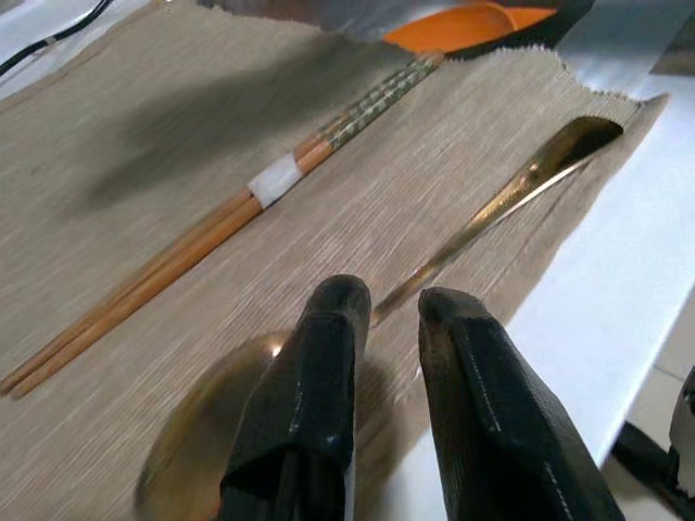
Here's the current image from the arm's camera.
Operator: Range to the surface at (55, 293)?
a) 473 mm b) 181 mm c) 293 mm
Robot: b) 181 mm
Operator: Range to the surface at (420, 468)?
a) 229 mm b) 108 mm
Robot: b) 108 mm
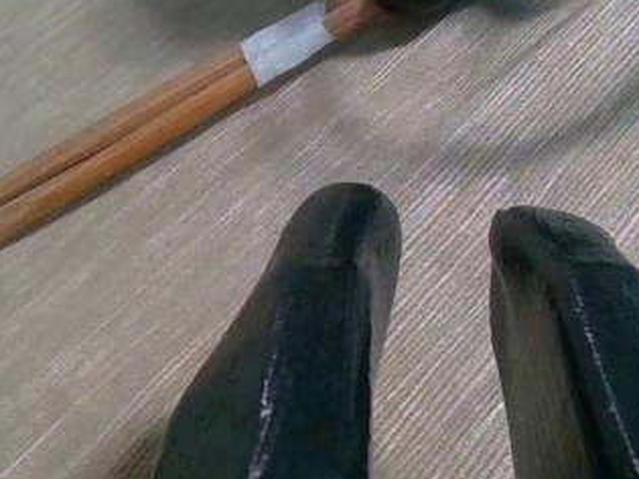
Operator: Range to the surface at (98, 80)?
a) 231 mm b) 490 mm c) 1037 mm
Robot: a) 231 mm
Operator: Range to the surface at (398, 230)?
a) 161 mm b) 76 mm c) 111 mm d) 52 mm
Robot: c) 111 mm
